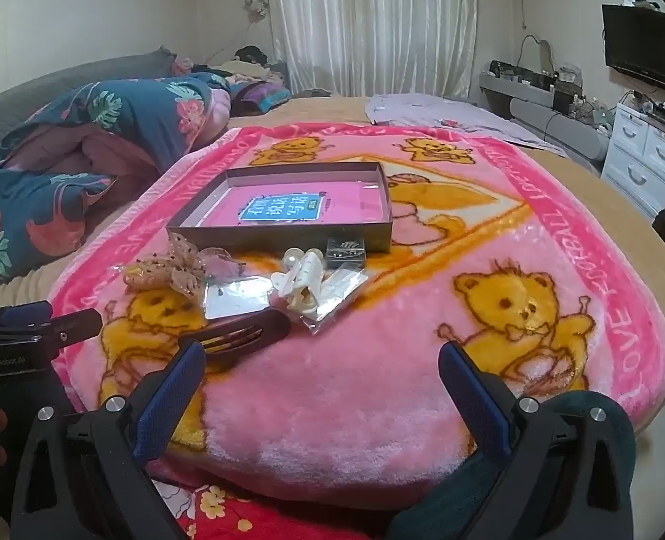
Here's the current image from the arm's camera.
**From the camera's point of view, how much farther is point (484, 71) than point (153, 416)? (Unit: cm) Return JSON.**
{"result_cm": 211.3}

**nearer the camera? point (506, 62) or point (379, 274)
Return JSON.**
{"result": "point (379, 274)"}

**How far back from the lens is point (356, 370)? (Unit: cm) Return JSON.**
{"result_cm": 22.7}

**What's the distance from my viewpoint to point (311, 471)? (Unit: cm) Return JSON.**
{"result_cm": 19.3}

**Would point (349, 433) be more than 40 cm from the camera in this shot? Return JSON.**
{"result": false}

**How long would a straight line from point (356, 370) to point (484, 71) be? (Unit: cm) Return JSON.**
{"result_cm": 331.4}

